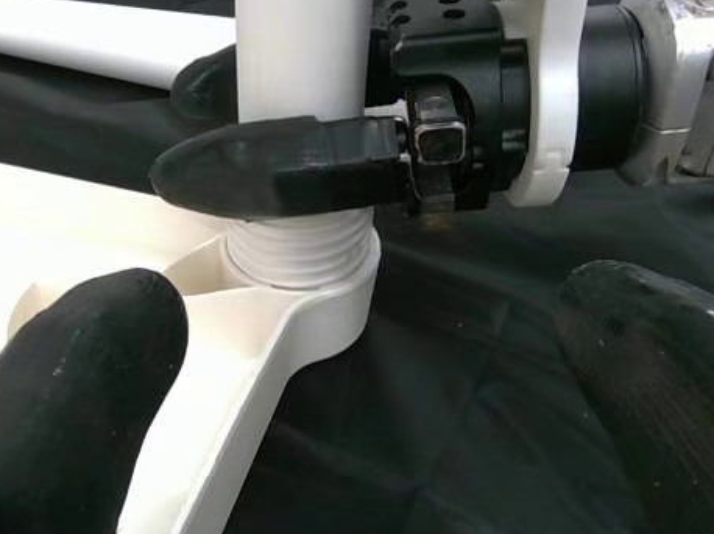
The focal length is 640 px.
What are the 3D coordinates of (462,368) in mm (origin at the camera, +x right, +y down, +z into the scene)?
(38, 37, 236)

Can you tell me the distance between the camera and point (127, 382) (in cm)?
7.4

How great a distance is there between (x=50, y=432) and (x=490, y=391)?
18.7 centimetres

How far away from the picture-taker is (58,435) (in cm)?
6.2

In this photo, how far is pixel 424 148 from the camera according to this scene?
16.1 cm

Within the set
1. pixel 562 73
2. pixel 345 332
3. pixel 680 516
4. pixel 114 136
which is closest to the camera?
pixel 680 516

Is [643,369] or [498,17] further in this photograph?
[498,17]

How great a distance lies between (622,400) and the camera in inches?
3.36

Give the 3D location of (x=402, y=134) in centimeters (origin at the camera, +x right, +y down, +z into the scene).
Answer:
(1.2, -3.5, 16.7)

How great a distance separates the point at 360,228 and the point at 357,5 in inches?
2.76

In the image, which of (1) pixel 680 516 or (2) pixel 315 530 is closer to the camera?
(1) pixel 680 516

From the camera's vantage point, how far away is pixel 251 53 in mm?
165

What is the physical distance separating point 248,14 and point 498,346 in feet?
0.495

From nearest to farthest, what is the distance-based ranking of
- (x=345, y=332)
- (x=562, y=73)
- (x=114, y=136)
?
1. (x=562, y=73)
2. (x=345, y=332)
3. (x=114, y=136)

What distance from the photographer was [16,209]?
0.257 meters

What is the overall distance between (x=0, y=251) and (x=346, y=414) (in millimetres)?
154

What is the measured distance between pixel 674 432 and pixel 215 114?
0.574ft

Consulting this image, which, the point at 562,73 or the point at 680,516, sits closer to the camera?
the point at 680,516

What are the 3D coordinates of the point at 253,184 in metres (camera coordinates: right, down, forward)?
(-0.027, -0.022, 0.166)

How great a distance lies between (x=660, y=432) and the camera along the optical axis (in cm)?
7.7

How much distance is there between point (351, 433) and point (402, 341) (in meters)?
0.045

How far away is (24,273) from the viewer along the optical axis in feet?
0.787

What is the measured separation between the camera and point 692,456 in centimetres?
7.2
